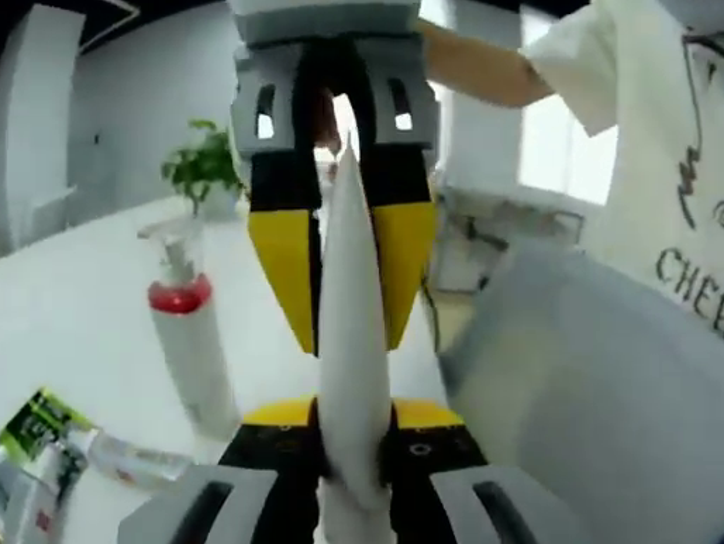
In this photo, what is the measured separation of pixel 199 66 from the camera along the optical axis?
6.341 feet

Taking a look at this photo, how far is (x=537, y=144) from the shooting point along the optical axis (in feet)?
7.128

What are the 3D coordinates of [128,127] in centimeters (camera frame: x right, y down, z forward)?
(-229.4, -141.0, 204.6)

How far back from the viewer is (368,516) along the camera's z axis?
0.076 metres

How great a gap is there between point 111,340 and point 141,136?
2913 mm

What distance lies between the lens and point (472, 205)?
88.53 inches

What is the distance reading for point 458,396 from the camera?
27.7 centimetres

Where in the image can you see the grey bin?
(627, 403)

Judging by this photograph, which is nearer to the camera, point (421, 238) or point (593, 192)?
point (421, 238)

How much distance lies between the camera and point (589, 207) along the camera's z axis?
2.319 meters

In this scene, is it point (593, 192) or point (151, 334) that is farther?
point (593, 192)

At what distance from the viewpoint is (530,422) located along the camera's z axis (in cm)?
20.4

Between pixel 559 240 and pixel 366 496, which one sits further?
pixel 559 240

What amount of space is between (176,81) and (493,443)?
3.138m

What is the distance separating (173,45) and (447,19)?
2.517m

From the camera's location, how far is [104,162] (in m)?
2.134

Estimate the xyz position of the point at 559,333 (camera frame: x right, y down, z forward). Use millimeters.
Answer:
(167, 53, 210)

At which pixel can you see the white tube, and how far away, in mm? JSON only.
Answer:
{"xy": [354, 347], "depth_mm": 82}

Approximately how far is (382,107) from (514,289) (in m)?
0.232
